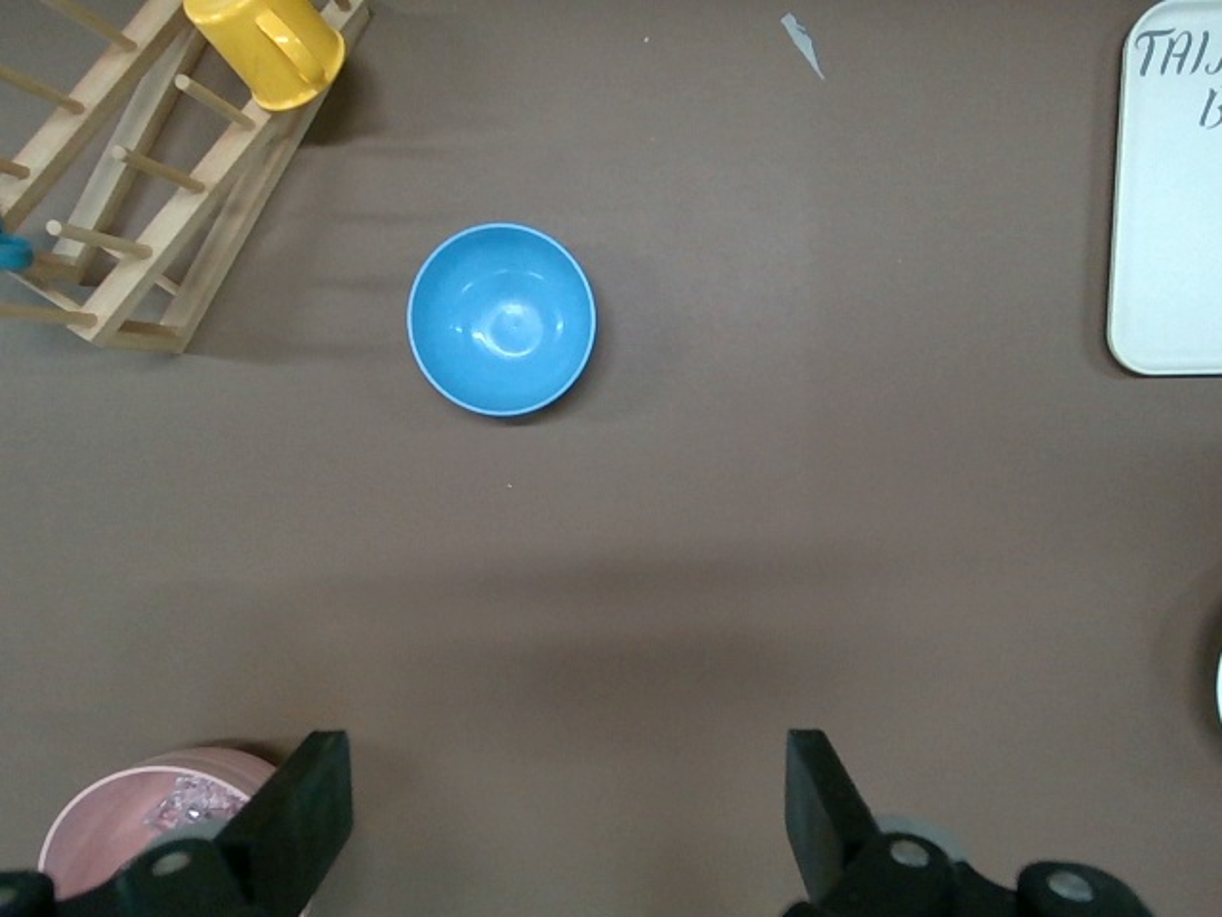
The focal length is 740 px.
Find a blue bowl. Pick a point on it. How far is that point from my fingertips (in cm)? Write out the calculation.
Where the fingertips would meet: at (570, 747), depth ≈ 16.4 cm
Blue bowl: at (503, 319), depth ≈ 55.8 cm
Forward = object depth − fingertip depth = 55.8 − 16.4 = 39.4 cm
Right of the fingertips ≈ -7.6 cm
Down from the fingertips ≈ -17.3 cm
Distance = √(forward² + right² + down²) = √(39.4² + (-7.6)² + (-17.3)²) = 43.7 cm
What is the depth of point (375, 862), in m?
0.625
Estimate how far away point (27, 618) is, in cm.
61.6
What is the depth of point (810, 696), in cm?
59.3
